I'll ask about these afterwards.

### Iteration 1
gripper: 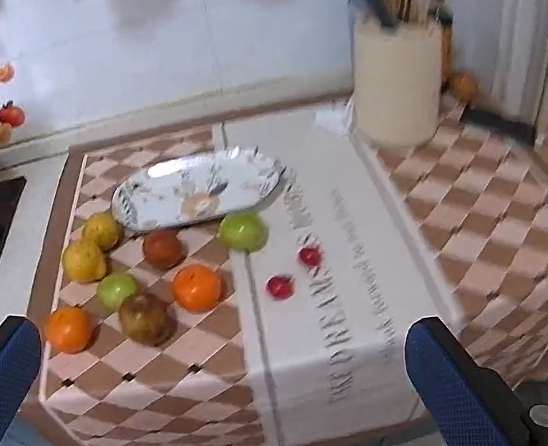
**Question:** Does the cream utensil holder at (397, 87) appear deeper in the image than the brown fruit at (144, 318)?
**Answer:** Yes

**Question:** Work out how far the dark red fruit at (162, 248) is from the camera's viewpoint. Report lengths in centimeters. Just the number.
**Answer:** 59.9

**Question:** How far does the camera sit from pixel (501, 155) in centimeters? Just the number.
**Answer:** 71.9

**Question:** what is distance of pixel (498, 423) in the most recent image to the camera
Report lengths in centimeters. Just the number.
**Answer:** 7.2

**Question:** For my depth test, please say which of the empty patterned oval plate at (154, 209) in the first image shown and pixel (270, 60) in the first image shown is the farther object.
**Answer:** pixel (270, 60) in the first image shown


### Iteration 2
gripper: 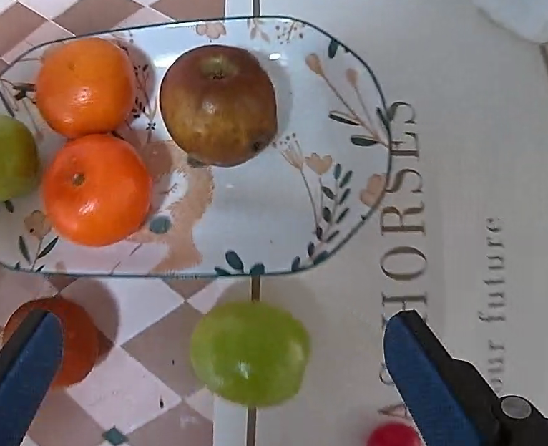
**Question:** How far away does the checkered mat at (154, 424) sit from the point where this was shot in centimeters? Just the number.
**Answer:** 24.3

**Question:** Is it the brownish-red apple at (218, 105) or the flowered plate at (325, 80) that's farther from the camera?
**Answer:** flowered plate


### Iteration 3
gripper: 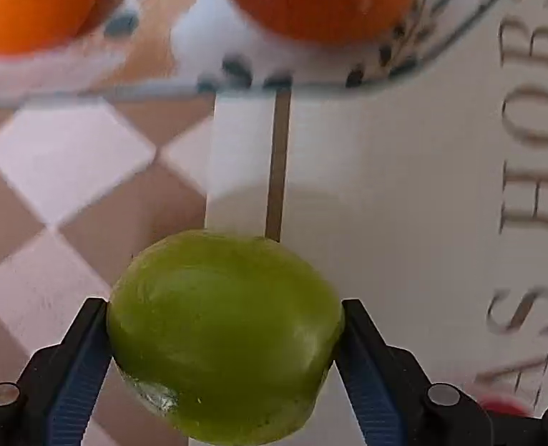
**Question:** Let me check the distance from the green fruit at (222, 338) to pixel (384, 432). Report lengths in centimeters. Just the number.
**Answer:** 3.8

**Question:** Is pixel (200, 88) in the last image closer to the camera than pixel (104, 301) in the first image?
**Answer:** Yes

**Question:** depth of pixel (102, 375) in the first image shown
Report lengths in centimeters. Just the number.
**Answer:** 51.0


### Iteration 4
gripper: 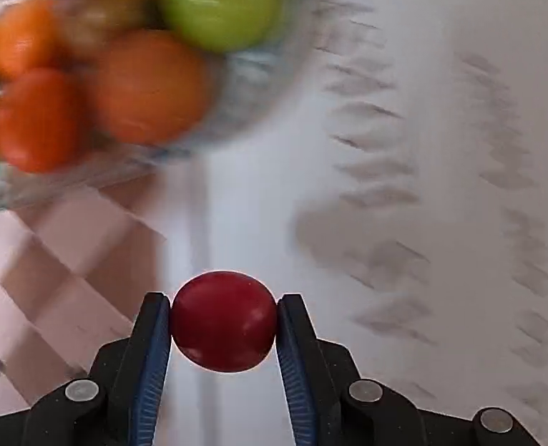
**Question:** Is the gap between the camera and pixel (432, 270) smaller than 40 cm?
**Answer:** Yes

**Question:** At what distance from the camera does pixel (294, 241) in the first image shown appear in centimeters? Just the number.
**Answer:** 64.0


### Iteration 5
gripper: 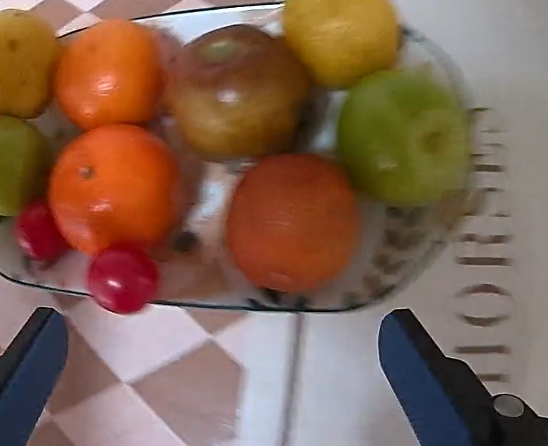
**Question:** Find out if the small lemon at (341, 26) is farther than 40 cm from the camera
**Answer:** No

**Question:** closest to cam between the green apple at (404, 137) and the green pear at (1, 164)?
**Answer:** green apple

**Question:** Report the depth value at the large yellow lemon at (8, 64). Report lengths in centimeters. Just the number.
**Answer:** 18.4

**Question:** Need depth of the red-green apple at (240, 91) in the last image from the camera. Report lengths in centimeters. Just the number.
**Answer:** 16.8

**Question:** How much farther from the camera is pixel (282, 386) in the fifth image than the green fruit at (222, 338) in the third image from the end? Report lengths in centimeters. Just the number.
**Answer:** 10.7

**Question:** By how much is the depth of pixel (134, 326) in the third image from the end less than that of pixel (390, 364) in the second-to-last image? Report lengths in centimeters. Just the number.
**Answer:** 8.8

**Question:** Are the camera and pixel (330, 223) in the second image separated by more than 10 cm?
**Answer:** Yes

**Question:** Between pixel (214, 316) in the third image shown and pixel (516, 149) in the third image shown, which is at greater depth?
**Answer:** pixel (516, 149) in the third image shown

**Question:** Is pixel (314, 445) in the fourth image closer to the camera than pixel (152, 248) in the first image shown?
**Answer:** Yes

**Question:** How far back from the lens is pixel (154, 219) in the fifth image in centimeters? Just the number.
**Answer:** 18.3

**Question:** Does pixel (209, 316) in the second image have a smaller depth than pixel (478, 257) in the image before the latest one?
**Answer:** No

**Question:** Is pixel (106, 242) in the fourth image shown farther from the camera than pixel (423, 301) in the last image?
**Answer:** Yes

